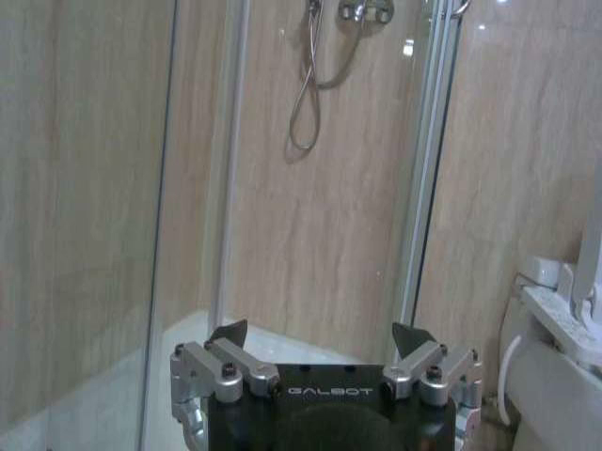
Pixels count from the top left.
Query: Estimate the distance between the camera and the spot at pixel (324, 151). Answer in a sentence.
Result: The camera is 118.9 centimetres from the spot at pixel (324, 151).
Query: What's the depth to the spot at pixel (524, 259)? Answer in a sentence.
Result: The depth is 109.6 centimetres.
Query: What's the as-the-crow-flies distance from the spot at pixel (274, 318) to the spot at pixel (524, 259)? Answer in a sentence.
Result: That's roughly 93.8 centimetres.
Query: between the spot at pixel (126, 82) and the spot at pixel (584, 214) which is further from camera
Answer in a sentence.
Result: I think the spot at pixel (584, 214).
